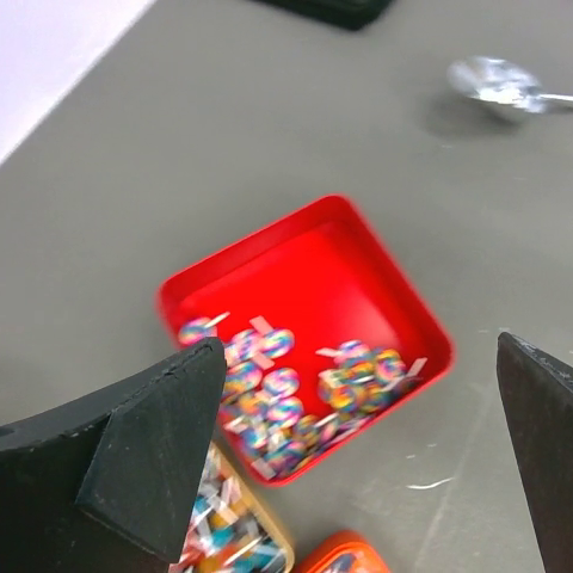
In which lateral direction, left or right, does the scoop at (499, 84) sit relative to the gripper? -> right
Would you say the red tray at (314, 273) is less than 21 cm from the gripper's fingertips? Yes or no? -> no
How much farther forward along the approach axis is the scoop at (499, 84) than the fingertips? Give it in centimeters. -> 39.6 cm
